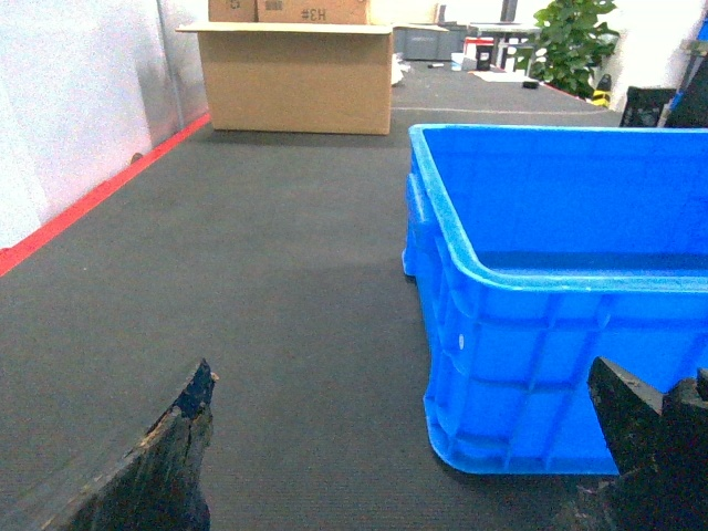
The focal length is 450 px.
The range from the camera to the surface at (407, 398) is 37.7 cm.
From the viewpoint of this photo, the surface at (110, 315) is 47.3 cm away.
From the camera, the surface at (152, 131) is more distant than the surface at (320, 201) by 26.2 cm.
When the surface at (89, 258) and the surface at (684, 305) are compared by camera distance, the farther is the surface at (89, 258).
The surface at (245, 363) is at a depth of 41.1 cm.
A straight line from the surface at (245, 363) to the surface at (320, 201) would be 40.0 cm long.
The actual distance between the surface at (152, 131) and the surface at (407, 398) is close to 93.2 cm.
